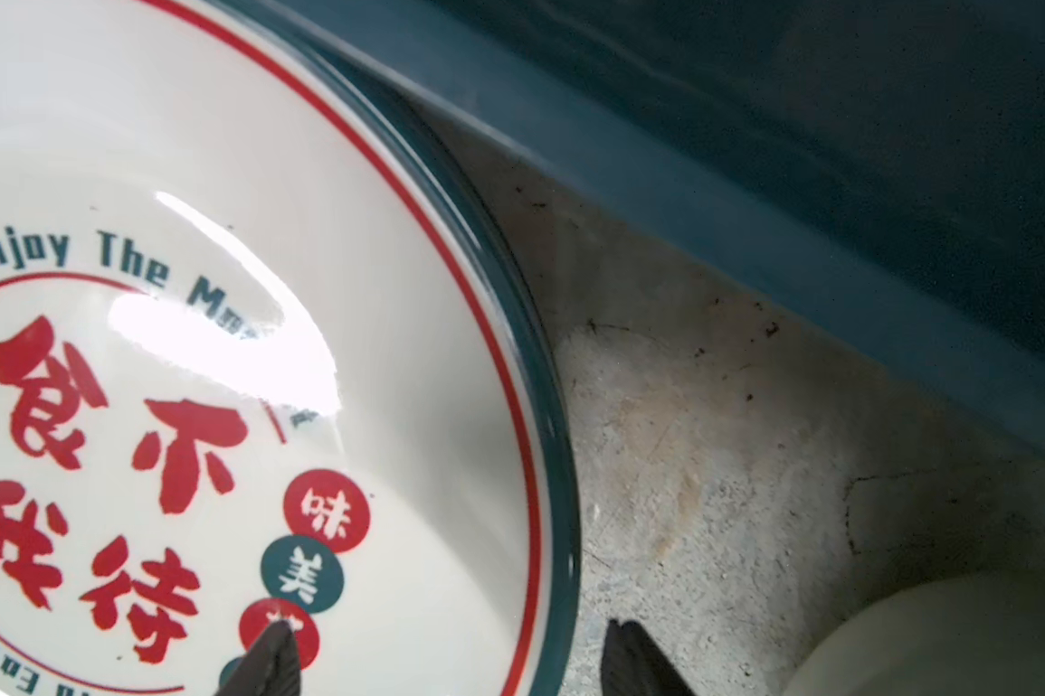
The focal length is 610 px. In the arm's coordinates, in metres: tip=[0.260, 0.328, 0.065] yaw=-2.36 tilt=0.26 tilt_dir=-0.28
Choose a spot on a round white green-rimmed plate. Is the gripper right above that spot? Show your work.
Round white green-rimmed plate: at (47, 332)
Where the gripper would land: (457, 546)
Gap right in the picture ≈ -0.084 m
Gap up in the picture ≈ 0.038 m
Picture right, in the arm's axes = (cos(yaw), sin(yaw)) = (cos(-2.36), sin(-2.36)) = (-0.710, -0.704)
Picture up, in the arm's axes = (-sin(yaw), cos(yaw)) = (0.704, -0.710)
Move = gap right · picture right + gap up · picture up = -0.084 · (-0.710, -0.704) + 0.038 · (0.704, -0.710) = (0.086, 0.032) m
Target = tip + move = (0.260, 0.328) + (0.086, 0.032) = (0.346, 0.360) m
Distance to move = √(0.086² + 0.032²) = 0.092 m
Lined up (within 0.02 m)? 0.092 ≥ 0.02, so no
